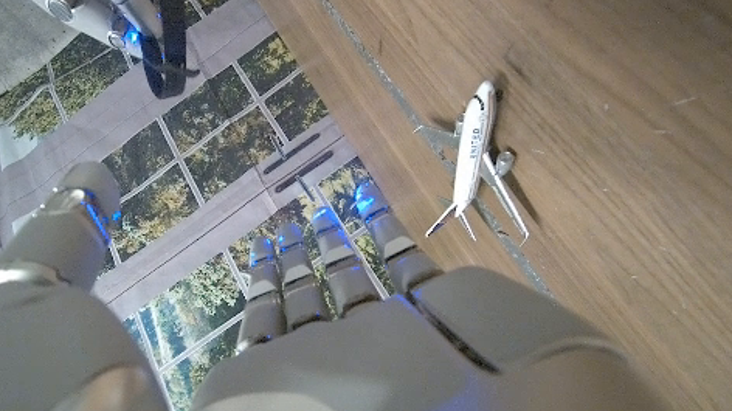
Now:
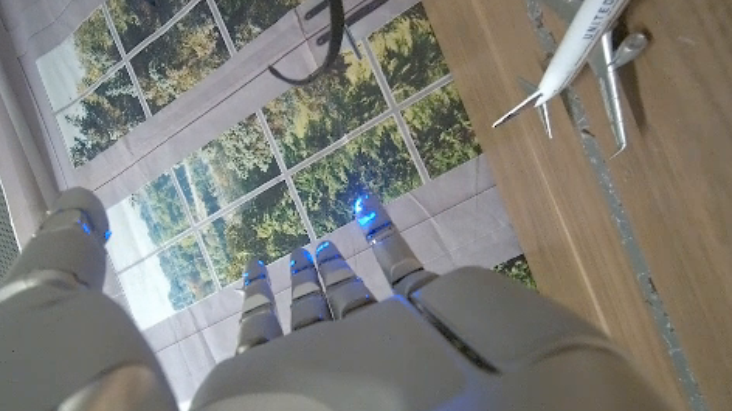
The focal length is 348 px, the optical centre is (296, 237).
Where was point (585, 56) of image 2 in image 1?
[477, 172]
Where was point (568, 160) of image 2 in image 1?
[496, 259]
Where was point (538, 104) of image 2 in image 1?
[458, 214]
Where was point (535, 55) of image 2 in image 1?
[447, 179]
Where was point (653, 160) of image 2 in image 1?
[554, 244]
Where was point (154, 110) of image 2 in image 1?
[124, 258]
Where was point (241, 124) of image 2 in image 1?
[208, 263]
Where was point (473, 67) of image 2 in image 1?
[407, 199]
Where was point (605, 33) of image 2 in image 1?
[484, 153]
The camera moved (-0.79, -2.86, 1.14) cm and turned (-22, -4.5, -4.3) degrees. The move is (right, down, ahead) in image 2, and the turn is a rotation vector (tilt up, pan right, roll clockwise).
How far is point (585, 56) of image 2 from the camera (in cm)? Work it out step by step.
Same point in image 1: (477, 172)
Lens distortion: small, but non-square pixels can throw off triangulation
Depth by eye ≈ 20.0 cm
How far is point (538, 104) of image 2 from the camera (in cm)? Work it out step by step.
Same point in image 1: (458, 214)
Lens distortion: small, but non-square pixels can throw off triangulation
Depth by eye ≈ 25.9 cm
